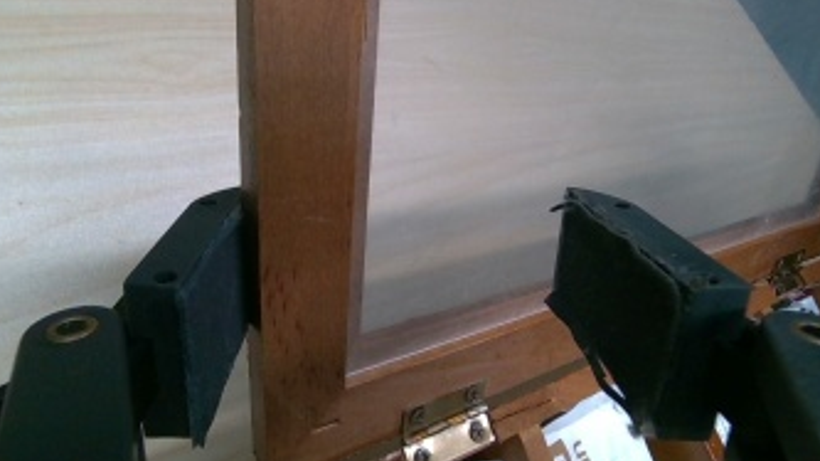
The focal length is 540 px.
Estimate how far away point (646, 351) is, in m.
0.076
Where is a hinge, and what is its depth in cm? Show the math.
Position in the image: (446, 427)
Edge pixels: (436, 401), (459, 460)
Apparent size = √((459 - 436)² + (460 - 401)²) = 63 px
True size ≈ 1.4 cm
Distance from the camera = focal length × true size / apparent size = 540 × 1.4 / 63 = 12.0 cm
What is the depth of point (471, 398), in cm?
12.9
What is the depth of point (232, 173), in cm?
18.4
